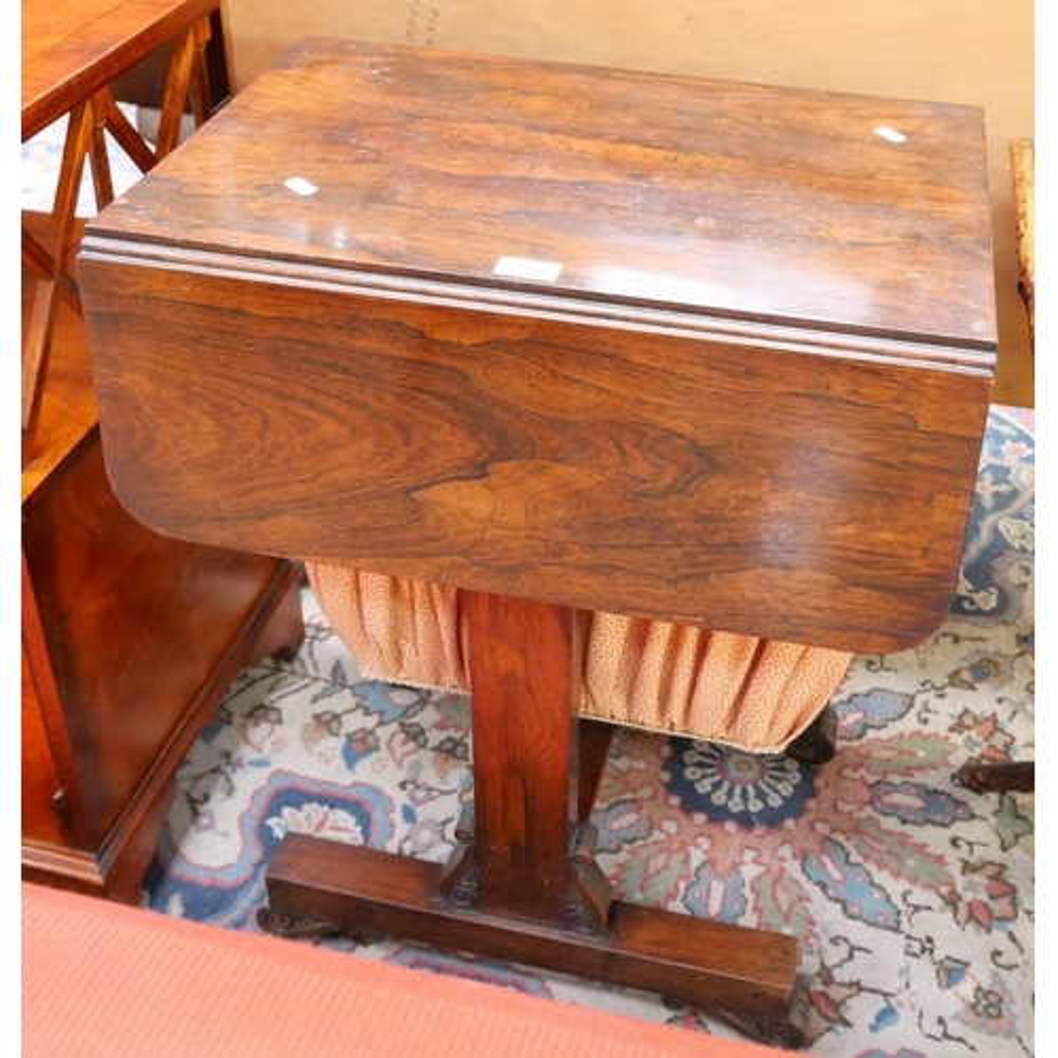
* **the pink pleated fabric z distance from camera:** 1.46 m
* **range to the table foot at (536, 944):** 1.56 m
